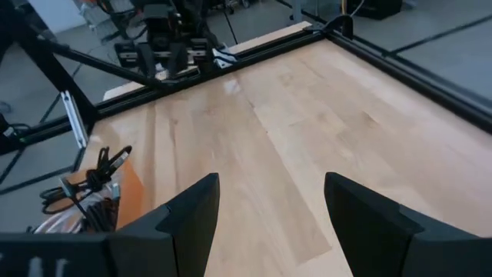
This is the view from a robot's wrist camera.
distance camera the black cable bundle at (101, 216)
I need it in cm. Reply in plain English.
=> The black cable bundle at (101, 216) is at a depth of 36.9 centimeters.
